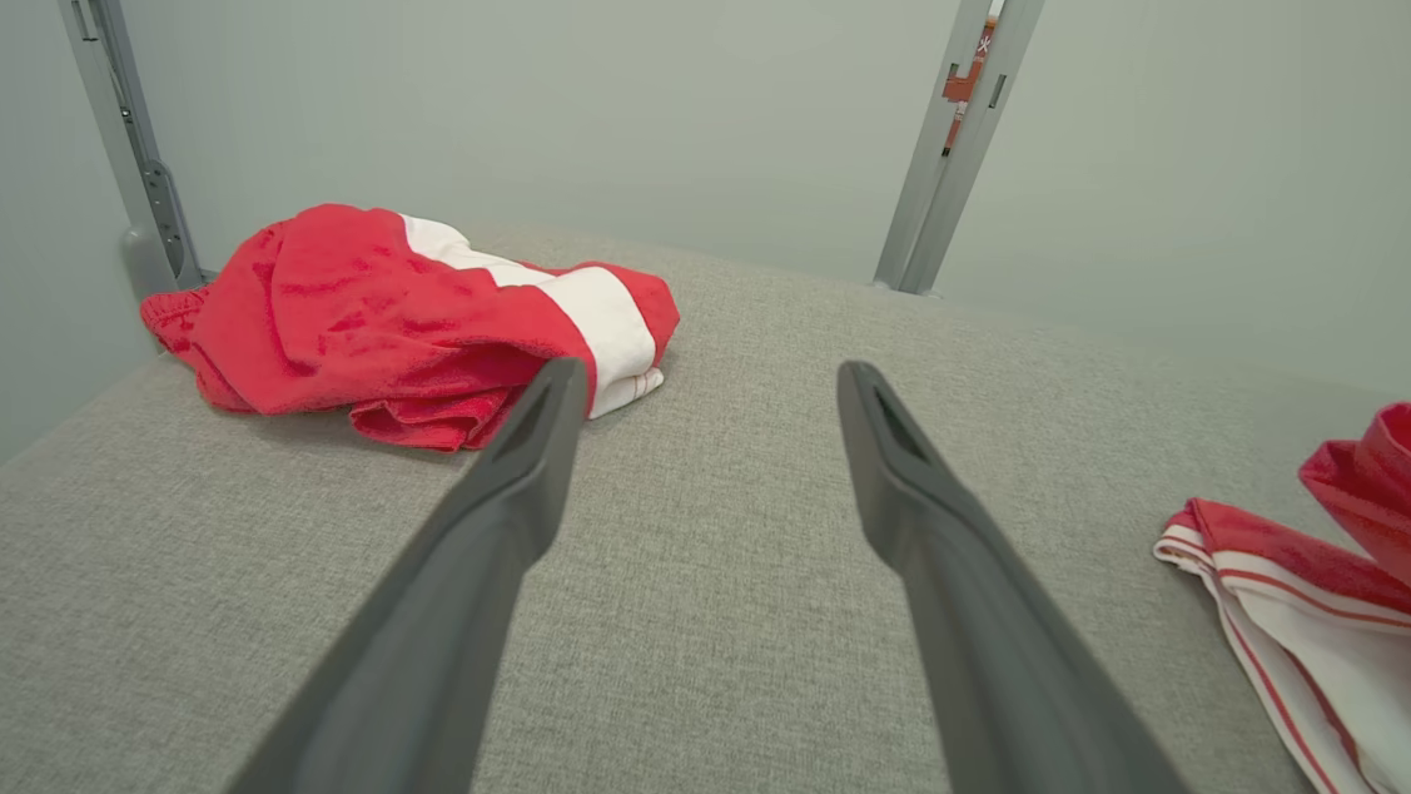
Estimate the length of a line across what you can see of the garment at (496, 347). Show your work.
Real size ≈ 23.2 cm
Edges: (200, 288), (662, 381)
Size in pixels = √((662 - 200)² + (381 - 288)²) = 471 px
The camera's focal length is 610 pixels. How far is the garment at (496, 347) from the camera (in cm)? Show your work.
Depth = focal length × real size / size in pixels = 610 × 23.2 / 471 = 30.0 cm
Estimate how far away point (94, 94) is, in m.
0.554
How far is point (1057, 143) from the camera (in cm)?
66.9
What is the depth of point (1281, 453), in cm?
33.1
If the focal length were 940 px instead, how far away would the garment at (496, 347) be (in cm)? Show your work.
Depth = focal length × real size / size in pixels = 940 × 23.2 / 471 = 46.3 cm
